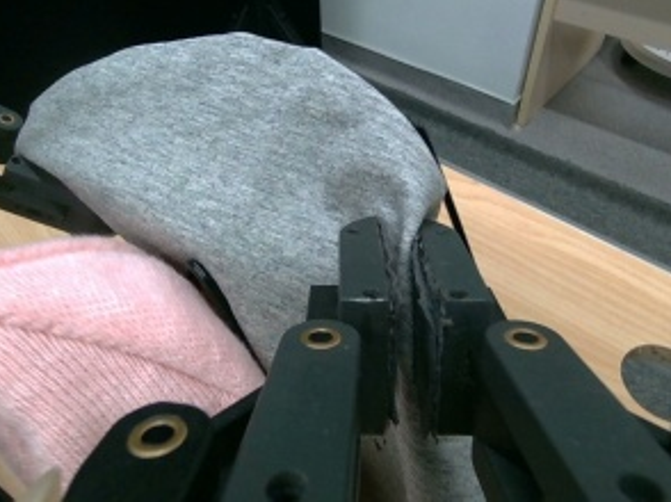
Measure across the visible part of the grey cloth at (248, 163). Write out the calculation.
Physical size ~ 6.8 cm
Opposite edges: (169, 255), (335, 64)
Apparent size = sqrt((335 - 169)**2 + (255 - 64)**2) = 253 px
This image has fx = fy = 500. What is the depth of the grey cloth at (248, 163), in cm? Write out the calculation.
Distance from the camera = focal length * physical size / apparent size = 500 * 6.8 / 253 = 13.4 cm
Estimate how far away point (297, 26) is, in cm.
149.7
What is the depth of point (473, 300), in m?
0.077
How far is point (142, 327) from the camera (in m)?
0.112
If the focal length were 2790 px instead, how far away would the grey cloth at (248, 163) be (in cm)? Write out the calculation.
Distance from the camera = focal length * physical size / apparent size = 2790 * 6.8 / 253 = 75.0 cm
